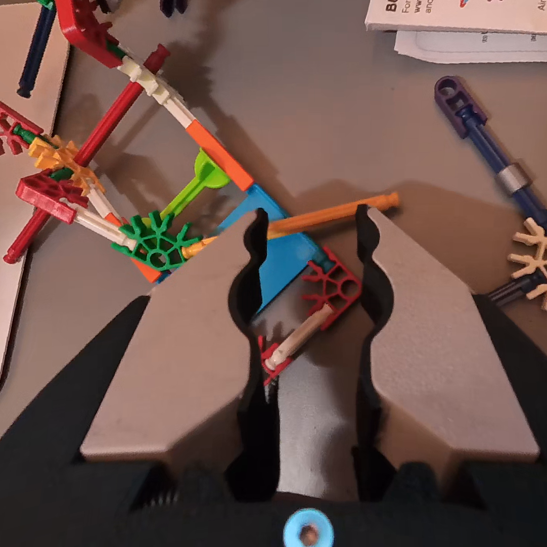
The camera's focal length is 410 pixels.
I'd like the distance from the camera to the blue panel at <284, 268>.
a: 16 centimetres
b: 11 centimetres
a
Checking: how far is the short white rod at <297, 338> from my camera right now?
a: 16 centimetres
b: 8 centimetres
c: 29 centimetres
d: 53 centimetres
a
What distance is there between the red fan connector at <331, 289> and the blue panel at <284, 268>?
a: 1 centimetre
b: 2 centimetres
b
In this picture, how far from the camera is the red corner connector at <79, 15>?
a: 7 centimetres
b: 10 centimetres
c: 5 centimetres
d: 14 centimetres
d
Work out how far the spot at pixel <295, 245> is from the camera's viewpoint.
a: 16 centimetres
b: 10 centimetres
a
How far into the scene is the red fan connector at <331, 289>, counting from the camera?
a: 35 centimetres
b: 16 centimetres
b
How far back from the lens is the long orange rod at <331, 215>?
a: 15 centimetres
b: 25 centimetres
a
